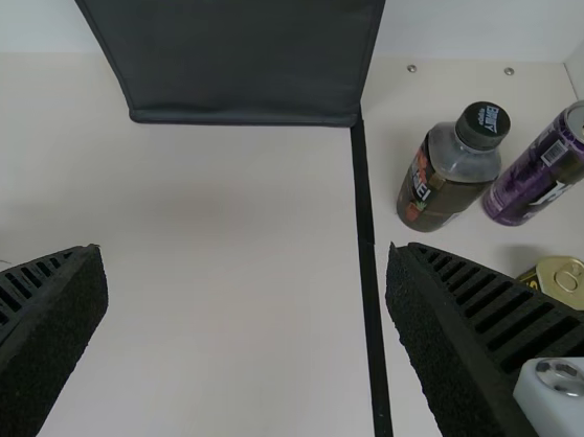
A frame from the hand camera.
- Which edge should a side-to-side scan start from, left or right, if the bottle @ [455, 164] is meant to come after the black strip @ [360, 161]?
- Left
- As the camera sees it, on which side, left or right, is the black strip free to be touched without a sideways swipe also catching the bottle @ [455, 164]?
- Left
